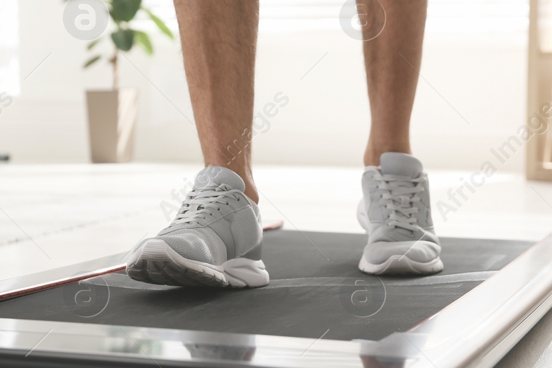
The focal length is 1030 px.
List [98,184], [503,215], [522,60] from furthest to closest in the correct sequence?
1. [522,60]
2. [98,184]
3. [503,215]

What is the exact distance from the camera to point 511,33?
4.42 m

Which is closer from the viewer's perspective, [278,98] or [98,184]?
[98,184]

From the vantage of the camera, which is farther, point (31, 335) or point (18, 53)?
point (18, 53)

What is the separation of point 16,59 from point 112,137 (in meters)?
0.76

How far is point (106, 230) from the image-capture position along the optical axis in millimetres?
2232

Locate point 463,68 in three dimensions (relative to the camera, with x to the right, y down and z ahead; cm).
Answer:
(80, -49, 446)

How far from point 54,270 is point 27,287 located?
13 centimetres

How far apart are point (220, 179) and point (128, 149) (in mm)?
3517

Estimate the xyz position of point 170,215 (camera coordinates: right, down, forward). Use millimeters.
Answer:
(-260, 76, 2538)

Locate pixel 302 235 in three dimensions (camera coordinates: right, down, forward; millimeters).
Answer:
(45, 86, 1752)

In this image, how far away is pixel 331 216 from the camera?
8.39 ft

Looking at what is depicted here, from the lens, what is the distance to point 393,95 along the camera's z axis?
4.56 ft

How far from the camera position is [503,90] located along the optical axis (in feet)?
14.5

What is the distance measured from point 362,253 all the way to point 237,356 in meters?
0.75

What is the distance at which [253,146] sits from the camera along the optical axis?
4814mm

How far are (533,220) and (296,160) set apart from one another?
7.38ft

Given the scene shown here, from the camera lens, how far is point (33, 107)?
4.97m

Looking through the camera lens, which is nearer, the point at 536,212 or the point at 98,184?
the point at 536,212

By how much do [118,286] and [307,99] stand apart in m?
3.53

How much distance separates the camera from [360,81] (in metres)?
4.59

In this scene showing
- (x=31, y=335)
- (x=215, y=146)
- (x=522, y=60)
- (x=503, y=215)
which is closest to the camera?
(x=31, y=335)

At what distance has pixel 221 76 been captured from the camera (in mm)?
1228
